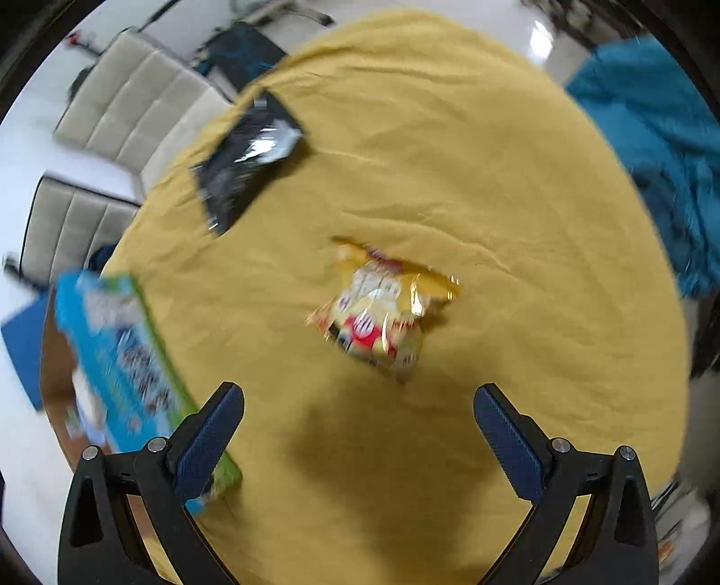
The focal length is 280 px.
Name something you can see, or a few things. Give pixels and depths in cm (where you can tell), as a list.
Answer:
- black packet [248,158]: 18.2 cm
- gold snack packet [387,311]: 14.9 cm
- teal fabric [653,149]

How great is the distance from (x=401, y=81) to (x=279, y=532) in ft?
1.46

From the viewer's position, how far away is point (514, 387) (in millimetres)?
158

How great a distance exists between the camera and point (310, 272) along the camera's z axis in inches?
7.61

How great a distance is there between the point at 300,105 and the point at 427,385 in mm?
240

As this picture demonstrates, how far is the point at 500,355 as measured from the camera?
0.16 meters

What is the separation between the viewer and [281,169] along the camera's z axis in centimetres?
19.3

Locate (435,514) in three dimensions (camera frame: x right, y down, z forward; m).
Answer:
(0.066, 0.178, 0.178)

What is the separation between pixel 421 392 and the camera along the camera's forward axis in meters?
0.18

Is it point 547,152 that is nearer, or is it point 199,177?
point 547,152

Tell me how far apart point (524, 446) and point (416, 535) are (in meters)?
0.21

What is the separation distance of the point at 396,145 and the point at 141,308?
279mm

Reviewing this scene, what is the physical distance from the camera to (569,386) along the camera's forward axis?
0.15m

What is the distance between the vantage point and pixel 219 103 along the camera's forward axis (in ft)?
1.84

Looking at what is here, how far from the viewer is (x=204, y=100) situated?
57.4 centimetres

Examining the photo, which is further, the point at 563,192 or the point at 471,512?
the point at 471,512

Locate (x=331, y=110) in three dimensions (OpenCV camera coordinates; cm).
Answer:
(-2.0, -15.2, 17.9)

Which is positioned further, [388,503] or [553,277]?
[388,503]
